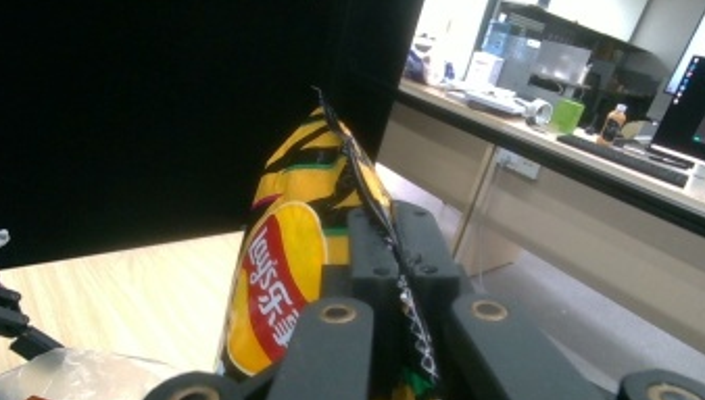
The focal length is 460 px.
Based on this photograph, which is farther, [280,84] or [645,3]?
[645,3]

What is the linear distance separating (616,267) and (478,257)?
1.969 ft

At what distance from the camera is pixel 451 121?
4.356ft

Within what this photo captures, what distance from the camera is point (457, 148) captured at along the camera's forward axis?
6.182 feet

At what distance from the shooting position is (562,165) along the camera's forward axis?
43.87 inches

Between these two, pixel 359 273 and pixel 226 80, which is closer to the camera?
pixel 359 273

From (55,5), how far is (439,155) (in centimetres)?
142.6

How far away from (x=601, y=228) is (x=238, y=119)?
1.263 m

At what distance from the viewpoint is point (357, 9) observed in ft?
4.971

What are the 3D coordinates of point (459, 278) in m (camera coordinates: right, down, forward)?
(0.019, 0.014, 0.080)

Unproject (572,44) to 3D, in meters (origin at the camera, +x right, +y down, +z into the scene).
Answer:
(2.192, -1.547, 4.560)

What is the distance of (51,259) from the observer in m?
1.326

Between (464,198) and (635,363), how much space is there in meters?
0.942

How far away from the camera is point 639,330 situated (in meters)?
2.037

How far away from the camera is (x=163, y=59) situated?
1277 millimetres

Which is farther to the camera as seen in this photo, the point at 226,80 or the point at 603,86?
the point at 603,86

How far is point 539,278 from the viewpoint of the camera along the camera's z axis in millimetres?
2259

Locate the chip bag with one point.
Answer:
[284, 273]
